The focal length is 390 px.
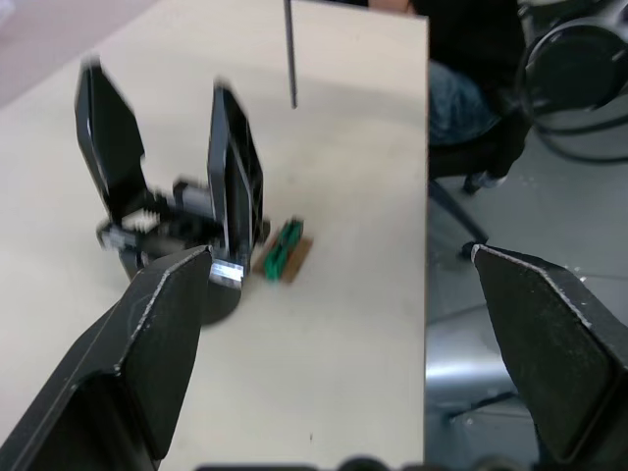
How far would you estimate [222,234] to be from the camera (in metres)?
0.187

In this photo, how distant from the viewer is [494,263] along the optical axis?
9.4 cm

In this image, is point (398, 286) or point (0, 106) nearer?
point (398, 286)

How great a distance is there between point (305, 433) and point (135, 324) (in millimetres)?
154

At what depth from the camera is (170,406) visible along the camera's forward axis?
0.072 m

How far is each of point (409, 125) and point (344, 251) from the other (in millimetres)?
183

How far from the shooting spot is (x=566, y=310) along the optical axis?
67 millimetres

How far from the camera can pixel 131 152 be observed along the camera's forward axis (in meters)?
0.177

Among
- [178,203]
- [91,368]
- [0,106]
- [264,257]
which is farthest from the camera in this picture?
[0,106]

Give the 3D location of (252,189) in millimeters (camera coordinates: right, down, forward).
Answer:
(-27, -18, 166)

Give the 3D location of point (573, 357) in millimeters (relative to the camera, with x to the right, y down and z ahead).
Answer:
(44, 21, 65)

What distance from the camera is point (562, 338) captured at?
0.068 meters

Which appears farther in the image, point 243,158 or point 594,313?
point 243,158

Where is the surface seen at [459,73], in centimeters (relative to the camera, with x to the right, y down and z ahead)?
(32.2, -35.7, 86.9)

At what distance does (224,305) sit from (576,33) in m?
0.270

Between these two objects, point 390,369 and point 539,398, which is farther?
point 390,369

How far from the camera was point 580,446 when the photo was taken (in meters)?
0.064

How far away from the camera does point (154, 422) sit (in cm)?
6.6

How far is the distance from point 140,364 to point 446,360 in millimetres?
390

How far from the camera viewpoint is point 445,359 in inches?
15.74

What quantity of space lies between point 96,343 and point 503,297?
0.272 ft

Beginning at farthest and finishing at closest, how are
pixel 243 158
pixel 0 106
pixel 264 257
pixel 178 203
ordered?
pixel 0 106, pixel 264 257, pixel 178 203, pixel 243 158

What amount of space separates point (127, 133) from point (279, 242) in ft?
0.376
